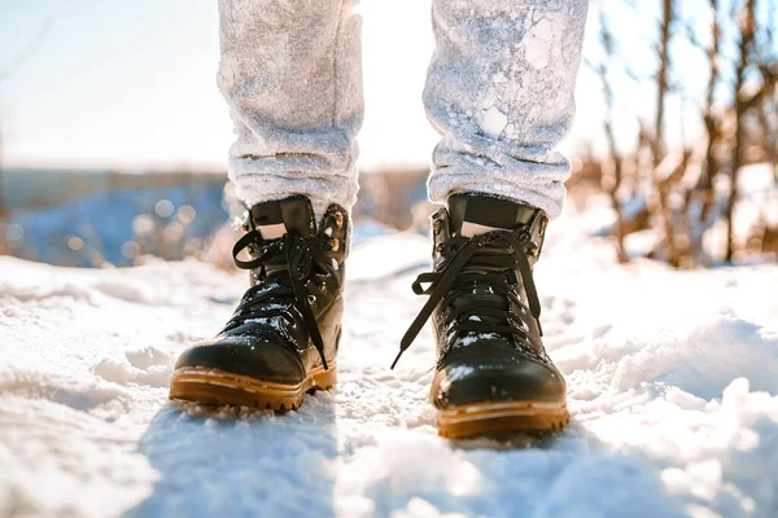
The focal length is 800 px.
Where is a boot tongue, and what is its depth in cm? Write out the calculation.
Location: (479, 223)
Endpoints: (481, 320), (485, 196)
Size in pixels = sqrt((485 - 481)**2 + (320 - 196)**2) = 124 px
Real size ~ 11.3 cm
Depth = focal length * real size / size in pixels = 800 * 11.3 / 124 = 72.9 cm
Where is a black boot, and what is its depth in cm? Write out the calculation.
Location: (488, 321)
Endpoints: (475, 194), (498, 430)
Size in pixels = sqrt((498 - 475)**2 + (430 - 194)**2) = 237 px
Real size ~ 20.6 cm
Depth = focal length * real size / size in pixels = 800 * 20.6 / 237 = 69.5 cm
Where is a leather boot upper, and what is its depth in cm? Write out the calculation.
Location: (283, 295)
Endpoints: (250, 376), (333, 205)
Size in pixels = sqrt((333 - 250)**2 + (376 - 205)**2) = 190 px
Real size ~ 18.0 cm
Depth = focal length * real size / size in pixels = 800 * 18.0 / 190 = 75.8 cm
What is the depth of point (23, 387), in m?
0.646
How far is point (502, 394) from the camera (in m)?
0.615
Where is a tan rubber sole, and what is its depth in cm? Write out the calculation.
Location: (245, 389)
Endpoints: (170, 387), (331, 387)
Size in pixels = 331 - 170 = 161 px
Real size ~ 13.2 cm
Depth = focal length * real size / size in pixels = 800 * 13.2 / 161 = 65.6 cm
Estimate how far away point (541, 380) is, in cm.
62.9
